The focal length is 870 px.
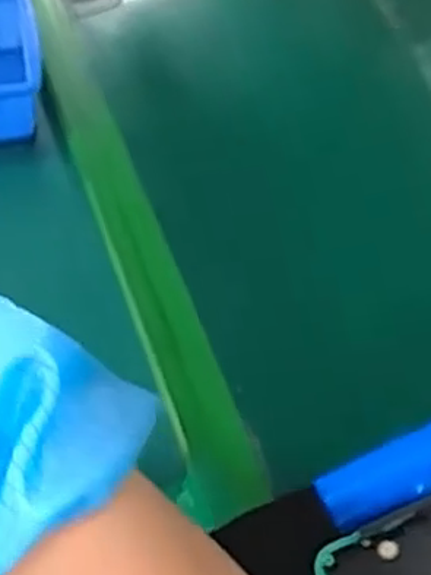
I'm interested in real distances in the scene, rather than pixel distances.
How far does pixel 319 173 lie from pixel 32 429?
50.1 centimetres

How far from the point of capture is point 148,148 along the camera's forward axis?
706mm

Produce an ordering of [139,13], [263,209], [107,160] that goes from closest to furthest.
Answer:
[107,160], [139,13], [263,209]

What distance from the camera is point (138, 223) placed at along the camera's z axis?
51.4 cm

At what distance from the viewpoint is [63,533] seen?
263mm

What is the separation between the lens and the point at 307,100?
693 mm

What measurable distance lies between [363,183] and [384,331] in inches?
5.24

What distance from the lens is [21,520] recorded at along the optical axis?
245 millimetres

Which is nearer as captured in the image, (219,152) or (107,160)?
(107,160)

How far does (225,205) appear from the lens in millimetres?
733

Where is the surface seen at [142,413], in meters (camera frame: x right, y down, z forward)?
(-0.026, 0.044, 0.309)

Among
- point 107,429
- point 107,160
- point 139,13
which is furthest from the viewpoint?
point 139,13

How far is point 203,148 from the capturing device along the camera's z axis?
70.3 cm

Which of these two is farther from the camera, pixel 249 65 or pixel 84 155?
pixel 249 65

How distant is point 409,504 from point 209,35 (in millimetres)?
419

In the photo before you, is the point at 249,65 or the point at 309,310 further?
the point at 309,310

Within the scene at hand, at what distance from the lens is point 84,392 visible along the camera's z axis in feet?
0.942

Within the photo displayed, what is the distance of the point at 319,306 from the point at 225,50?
0.235m

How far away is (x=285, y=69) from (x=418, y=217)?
16.3 cm

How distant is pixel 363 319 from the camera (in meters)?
0.767

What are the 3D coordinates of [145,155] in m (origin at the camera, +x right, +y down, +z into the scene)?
(-0.058, -0.108, 0.711)

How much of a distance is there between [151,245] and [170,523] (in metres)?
0.249

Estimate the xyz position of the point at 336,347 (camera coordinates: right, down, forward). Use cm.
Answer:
(10.5, 5.2, 77.8)
